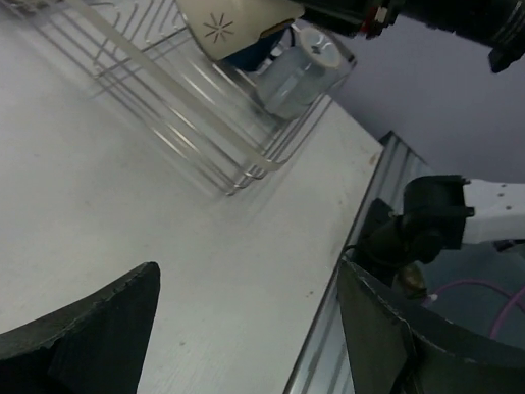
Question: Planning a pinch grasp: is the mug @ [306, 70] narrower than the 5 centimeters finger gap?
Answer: no

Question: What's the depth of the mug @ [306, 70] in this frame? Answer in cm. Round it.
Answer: 51 centimeters

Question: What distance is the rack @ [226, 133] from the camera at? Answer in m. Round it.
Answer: 0.39 meters

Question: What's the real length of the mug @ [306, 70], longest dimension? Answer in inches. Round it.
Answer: 5 inches

